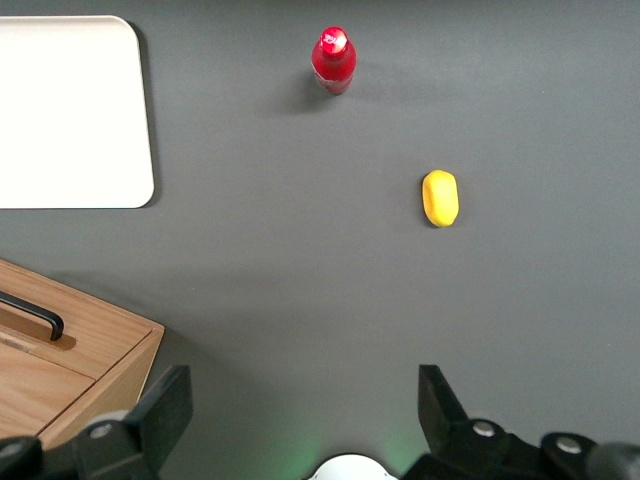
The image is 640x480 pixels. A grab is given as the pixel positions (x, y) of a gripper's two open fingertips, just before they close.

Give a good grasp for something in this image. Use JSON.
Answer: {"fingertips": [[415, 201], [460, 194]]}

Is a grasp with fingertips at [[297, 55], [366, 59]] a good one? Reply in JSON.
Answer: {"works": true}

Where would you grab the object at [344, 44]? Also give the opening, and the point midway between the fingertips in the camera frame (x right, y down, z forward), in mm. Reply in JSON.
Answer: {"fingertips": [[303, 55], [360, 58]], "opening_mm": 63, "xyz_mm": [8, -201, 419]}

